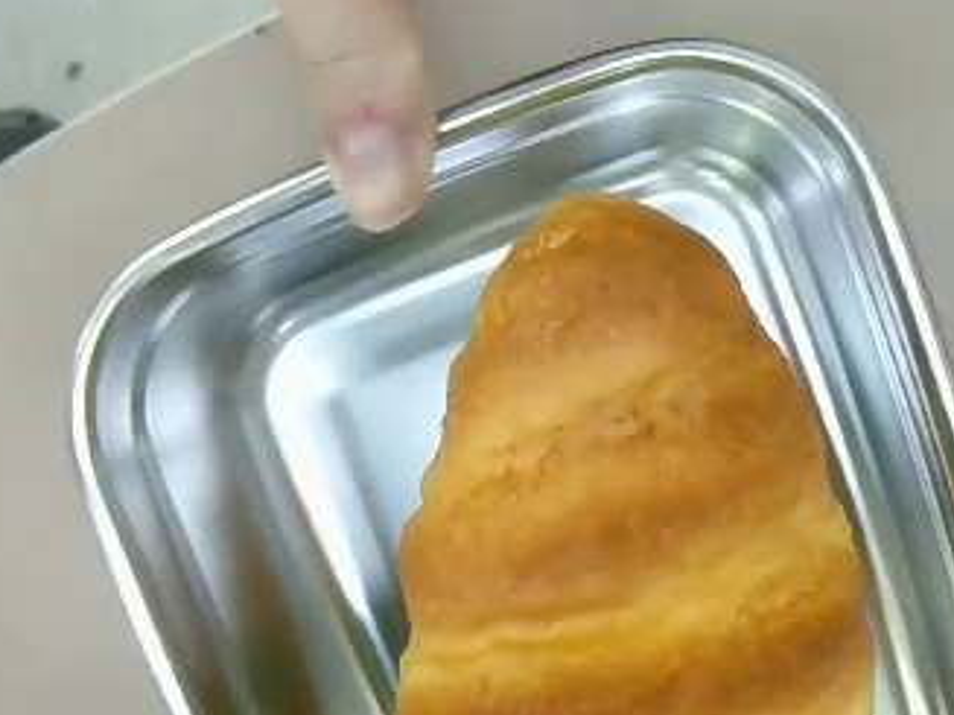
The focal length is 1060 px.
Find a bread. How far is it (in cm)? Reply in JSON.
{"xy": [637, 661], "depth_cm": 9.9}
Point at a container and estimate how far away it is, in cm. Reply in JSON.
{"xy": [217, 339], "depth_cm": 17.4}
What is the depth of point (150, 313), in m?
0.153
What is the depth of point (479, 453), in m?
0.106
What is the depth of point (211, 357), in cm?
17.6
